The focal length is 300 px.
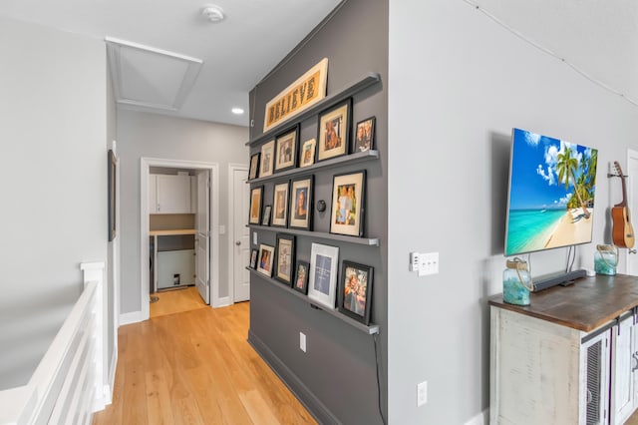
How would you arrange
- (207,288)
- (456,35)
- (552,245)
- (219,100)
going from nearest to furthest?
1. (456,35)
2. (552,245)
3. (219,100)
4. (207,288)

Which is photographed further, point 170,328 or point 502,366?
point 170,328

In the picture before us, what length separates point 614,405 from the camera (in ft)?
5.64

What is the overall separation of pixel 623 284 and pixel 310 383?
2318 millimetres

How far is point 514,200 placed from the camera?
187cm

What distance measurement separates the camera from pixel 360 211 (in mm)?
1573

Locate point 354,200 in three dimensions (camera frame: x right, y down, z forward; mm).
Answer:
(190, -67, 1633)

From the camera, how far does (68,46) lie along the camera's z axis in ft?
6.64

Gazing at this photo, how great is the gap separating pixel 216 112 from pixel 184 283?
3.07m

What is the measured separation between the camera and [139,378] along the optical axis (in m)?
2.48

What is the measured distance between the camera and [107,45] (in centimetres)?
217

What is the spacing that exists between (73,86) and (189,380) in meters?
2.30

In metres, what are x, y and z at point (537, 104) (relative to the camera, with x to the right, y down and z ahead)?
(1.58, -0.78, 2.21)

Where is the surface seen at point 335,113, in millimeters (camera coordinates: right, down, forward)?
(97, -586, 1801)

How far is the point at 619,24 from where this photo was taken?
1989 millimetres

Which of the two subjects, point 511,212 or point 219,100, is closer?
point 511,212

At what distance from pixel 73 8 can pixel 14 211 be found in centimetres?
127

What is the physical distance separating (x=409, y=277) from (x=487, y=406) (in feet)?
3.71

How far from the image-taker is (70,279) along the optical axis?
2.01 m

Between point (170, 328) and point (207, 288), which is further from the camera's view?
point (207, 288)

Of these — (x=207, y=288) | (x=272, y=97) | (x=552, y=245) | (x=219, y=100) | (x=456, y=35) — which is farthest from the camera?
(x=207, y=288)

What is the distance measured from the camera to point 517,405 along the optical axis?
1690 millimetres

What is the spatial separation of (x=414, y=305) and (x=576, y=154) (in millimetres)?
1835
